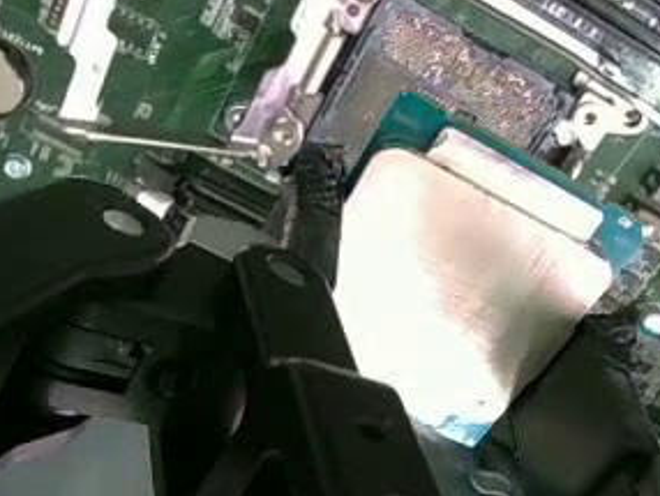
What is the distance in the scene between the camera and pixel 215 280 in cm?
11.3

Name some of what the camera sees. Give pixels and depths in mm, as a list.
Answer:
- cpu cover [199, 3]: 252 mm

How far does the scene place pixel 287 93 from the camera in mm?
254

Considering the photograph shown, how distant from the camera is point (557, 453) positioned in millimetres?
137

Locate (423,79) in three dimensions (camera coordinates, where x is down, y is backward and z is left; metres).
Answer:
(-0.045, -0.251, -0.025)

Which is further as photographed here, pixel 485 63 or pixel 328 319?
pixel 485 63

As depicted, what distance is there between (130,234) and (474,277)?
0.060 m

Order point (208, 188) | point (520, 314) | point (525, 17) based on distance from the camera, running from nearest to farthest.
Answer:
point (520, 314) → point (525, 17) → point (208, 188)

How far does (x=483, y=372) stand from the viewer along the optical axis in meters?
0.153

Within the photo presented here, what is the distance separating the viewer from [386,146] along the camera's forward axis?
137 mm

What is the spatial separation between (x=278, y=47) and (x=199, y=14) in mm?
22

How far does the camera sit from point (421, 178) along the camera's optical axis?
0.136 metres

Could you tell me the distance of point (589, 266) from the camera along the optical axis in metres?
0.141

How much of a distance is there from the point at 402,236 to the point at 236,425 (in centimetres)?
4.9

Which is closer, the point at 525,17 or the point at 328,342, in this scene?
the point at 328,342

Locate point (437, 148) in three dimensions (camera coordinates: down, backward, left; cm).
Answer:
(-1.4, -13.6, -1.6)

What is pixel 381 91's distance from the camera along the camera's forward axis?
0.833 feet

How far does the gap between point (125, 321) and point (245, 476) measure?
0.92 inches
